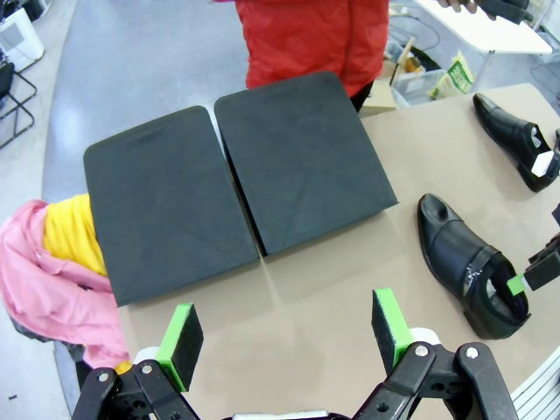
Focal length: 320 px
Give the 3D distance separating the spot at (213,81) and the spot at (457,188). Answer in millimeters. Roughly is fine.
approx. 1911 mm
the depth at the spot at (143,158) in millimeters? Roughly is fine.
approx. 437 mm
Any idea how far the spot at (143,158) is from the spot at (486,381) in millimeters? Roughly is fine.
approx. 472 mm
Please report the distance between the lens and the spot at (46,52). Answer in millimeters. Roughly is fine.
approx. 2361 mm
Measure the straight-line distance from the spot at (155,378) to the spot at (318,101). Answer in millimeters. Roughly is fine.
approx. 469 mm
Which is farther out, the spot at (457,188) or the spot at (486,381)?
the spot at (457,188)
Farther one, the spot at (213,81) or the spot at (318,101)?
the spot at (213,81)
